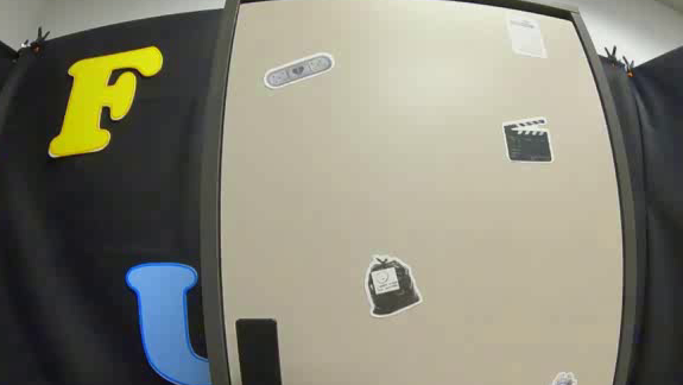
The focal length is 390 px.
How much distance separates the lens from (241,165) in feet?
0.983

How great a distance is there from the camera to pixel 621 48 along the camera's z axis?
0.997 meters

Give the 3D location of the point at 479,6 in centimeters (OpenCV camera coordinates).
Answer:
(12.7, -21.3, 32.1)

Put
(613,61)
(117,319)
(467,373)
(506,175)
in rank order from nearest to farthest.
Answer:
(467,373), (506,175), (117,319), (613,61)

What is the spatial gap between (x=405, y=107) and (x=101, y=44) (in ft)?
2.921

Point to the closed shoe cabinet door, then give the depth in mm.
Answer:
(422, 285), 269 mm

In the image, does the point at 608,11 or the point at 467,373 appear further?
the point at 608,11

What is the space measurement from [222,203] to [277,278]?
8.0 centimetres

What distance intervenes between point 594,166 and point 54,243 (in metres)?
0.910

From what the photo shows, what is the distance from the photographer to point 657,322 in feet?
2.345

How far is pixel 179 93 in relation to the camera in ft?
2.506

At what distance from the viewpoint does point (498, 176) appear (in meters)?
0.285

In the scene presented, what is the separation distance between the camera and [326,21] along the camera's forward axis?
0.325m

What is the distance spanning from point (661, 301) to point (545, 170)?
33.83 inches

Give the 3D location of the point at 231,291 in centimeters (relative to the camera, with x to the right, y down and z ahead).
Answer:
(-8.5, 8.4, 27.7)

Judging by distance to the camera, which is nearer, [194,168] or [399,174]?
[399,174]

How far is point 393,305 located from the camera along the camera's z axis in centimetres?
26.7

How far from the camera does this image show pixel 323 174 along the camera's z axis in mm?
293
